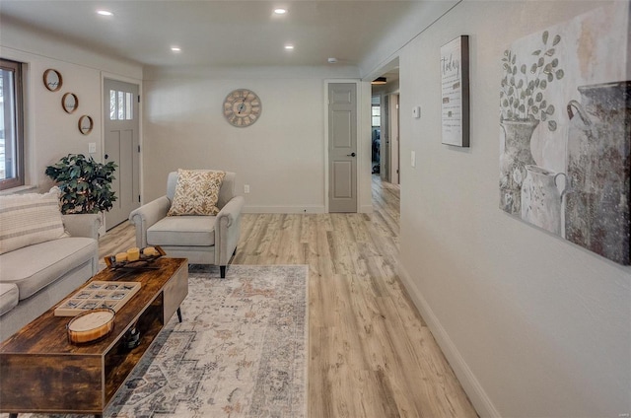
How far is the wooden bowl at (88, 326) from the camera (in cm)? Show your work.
Edge pixels: (66, 331), (114, 320)
Actual size ≈ 20.6 cm
Size in pixels = √((114 − 66)² + (331 − 320)²) = 49 px
Focal length ≈ 420 px
Depth = focal length × actual size ÷ size in pixels = 420 × 20.6 ÷ 49 = 176.6 cm
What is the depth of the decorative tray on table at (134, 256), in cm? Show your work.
Edge pixels: (104, 258), (165, 254)
Actual size ≈ 39.0 cm
Size in pixels = √((165 − 104)² + (258 − 254)²) = 61 px
Depth = focal length × actual size ÷ size in pixels = 420 × 39.0 ÷ 61 = 268.5 cm
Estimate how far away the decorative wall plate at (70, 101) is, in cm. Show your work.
Edge pixels: (70, 92), (70, 114)
Actual size ≈ 25.1 cm
Size in pixels = 114 − 92 = 22 px
Depth = focal length × actual size ÷ size in pixels = 420 × 25.1 ÷ 22 = 479.2 cm
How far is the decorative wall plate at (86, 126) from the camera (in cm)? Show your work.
Edge pixels: (85, 114), (85, 135)
Actual size ≈ 25.3 cm
Size in pixels = 135 − 114 = 21 px
Depth = focal length × actual size ÷ size in pixels = 420 × 25.3 ÷ 21 = 506.0 cm
